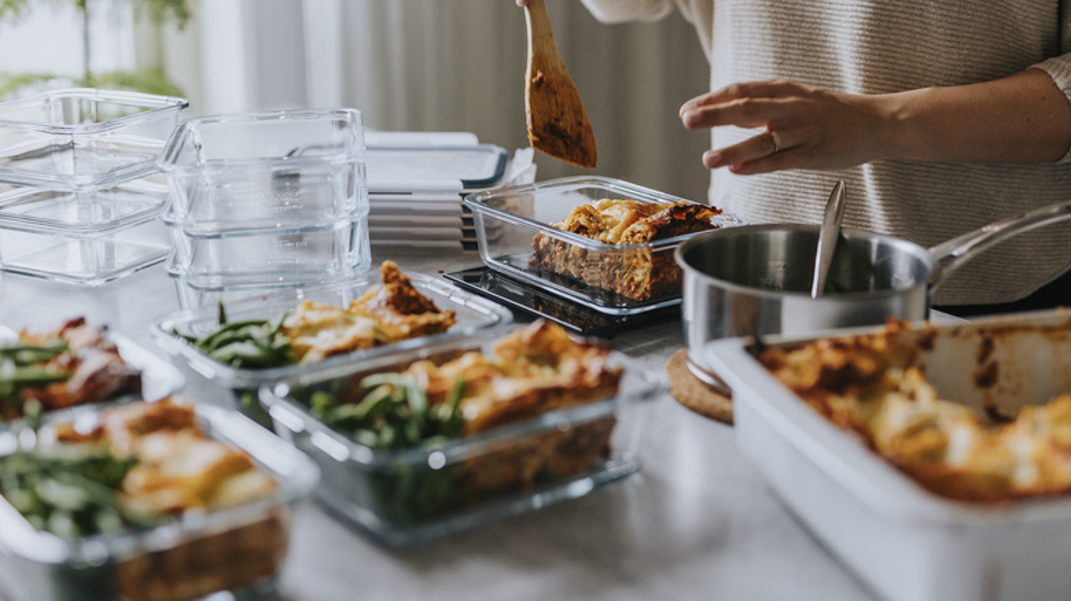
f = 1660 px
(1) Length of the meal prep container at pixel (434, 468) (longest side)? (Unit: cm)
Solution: Probably 19 centimeters.
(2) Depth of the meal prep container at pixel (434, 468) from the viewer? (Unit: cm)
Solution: I'd estimate 85 centimeters.
